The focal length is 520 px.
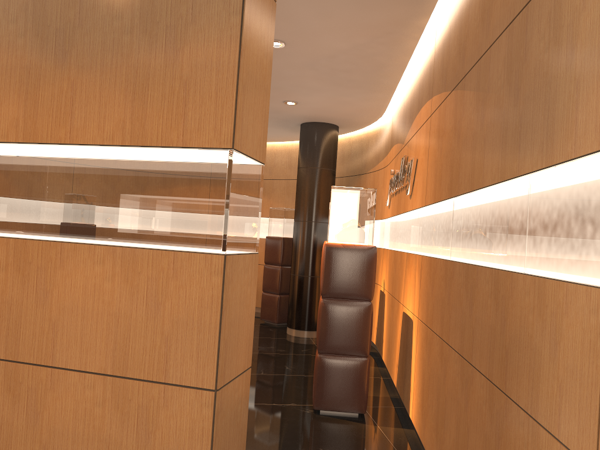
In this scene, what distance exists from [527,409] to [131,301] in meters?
1.57

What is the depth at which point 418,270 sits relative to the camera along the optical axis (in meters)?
4.38

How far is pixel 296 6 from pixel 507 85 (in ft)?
7.08

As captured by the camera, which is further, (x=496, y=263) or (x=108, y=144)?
(x=496, y=263)

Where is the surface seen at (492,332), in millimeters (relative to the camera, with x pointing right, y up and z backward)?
(887, -496, -2395)

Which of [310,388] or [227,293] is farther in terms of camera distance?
[310,388]

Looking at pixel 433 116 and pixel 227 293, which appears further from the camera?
pixel 433 116

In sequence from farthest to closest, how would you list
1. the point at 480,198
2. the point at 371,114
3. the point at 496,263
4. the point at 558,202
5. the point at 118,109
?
1. the point at 371,114
2. the point at 480,198
3. the point at 496,263
4. the point at 118,109
5. the point at 558,202

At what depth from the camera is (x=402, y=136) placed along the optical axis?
5.93 metres

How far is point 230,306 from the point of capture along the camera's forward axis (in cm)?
204

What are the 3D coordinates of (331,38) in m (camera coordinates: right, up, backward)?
(0.28, 1.66, -4.62)

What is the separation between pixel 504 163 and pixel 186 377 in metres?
1.67

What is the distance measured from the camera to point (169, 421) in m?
2.00

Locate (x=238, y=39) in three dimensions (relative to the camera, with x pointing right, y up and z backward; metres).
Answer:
(-0.23, 0.71, -1.99)

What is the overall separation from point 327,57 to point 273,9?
2858mm

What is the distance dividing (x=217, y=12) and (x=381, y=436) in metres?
3.40

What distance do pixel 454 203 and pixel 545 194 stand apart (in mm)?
1374

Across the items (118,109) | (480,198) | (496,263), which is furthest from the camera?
(480,198)

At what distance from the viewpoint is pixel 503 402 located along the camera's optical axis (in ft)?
7.22

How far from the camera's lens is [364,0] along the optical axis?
385cm

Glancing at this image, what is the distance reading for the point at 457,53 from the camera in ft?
11.4

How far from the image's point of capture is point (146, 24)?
2.08 meters

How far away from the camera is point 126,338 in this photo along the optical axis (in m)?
2.06
